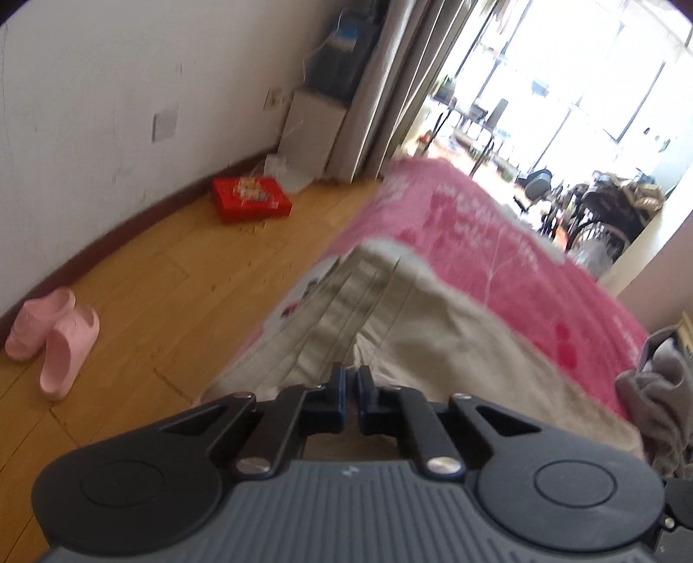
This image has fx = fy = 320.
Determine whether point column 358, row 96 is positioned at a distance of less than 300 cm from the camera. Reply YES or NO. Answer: YES
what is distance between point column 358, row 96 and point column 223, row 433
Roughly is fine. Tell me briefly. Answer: Roughly 130 cm.
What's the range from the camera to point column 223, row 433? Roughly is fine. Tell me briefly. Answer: Approximately 7 cm.
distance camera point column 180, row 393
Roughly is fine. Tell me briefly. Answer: 62 cm or so.
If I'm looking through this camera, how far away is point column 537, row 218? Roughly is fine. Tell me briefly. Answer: 214 cm, roughly.
